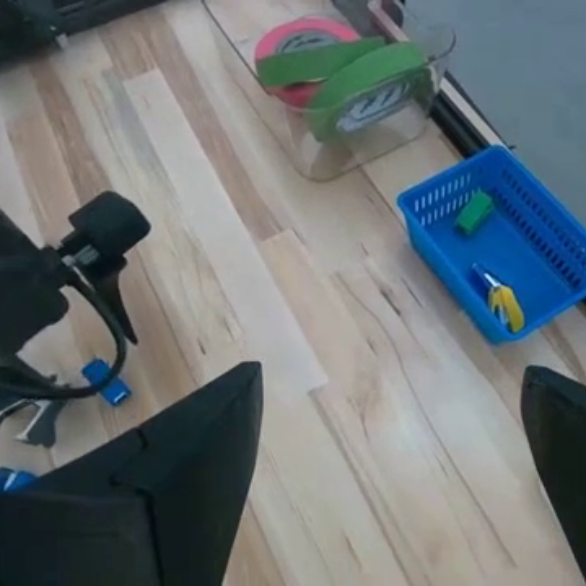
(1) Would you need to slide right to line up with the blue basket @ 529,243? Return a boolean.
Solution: True
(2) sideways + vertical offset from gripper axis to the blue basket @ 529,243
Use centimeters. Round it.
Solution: right by 16, down by 7
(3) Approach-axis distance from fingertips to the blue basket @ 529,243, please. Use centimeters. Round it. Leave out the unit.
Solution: 37
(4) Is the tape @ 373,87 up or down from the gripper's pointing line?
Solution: up
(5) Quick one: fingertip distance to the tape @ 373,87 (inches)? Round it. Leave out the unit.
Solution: 15
